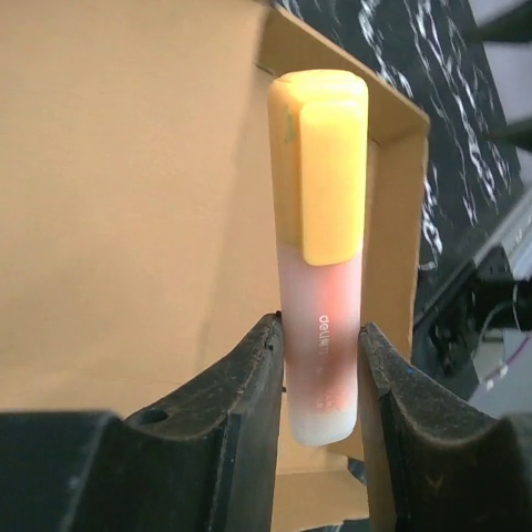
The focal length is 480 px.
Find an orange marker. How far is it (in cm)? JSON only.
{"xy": [317, 100], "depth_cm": 10.4}
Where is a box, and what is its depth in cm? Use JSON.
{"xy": [72, 268], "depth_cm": 24.5}
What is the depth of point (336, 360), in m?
0.142
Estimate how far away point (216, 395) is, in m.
0.085
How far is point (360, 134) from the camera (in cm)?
11.2
